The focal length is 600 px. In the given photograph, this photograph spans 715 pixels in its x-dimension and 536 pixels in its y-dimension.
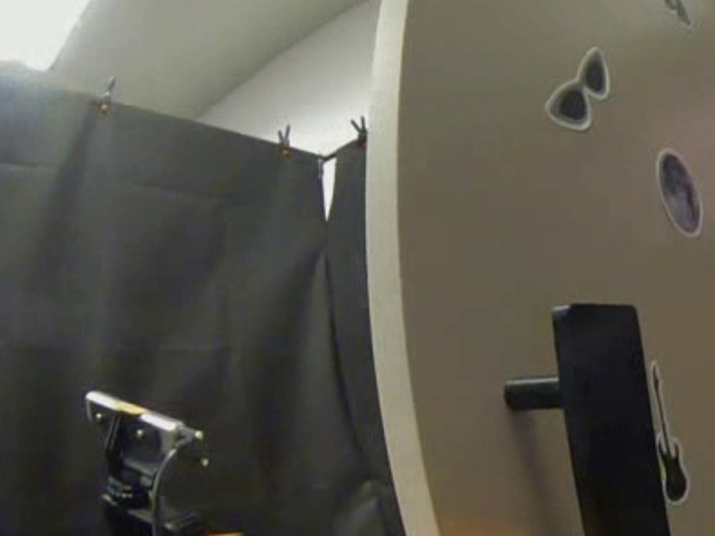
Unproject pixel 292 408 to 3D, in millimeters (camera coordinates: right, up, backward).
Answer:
(-165, -340, -1286)

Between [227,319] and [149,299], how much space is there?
21.4cm

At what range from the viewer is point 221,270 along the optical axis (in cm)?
145.5

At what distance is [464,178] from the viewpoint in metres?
0.158

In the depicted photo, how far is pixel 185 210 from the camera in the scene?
1394 millimetres

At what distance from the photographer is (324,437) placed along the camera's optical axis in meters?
1.238

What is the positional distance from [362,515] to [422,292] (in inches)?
44.48

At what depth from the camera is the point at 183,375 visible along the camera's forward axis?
1.375 metres

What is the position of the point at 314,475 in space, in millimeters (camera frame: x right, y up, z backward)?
(-130, -486, -1205)

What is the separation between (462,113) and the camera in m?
0.164

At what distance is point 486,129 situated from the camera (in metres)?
0.169

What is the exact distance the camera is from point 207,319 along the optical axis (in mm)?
1404

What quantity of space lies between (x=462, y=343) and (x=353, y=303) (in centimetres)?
113.8

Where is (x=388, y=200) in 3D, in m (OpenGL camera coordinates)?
(0.007, 0.019, -0.146)

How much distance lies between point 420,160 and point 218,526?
4.374ft

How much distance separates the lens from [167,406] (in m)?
1.352

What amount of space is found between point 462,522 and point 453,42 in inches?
5.99

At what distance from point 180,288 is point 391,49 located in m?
1.301
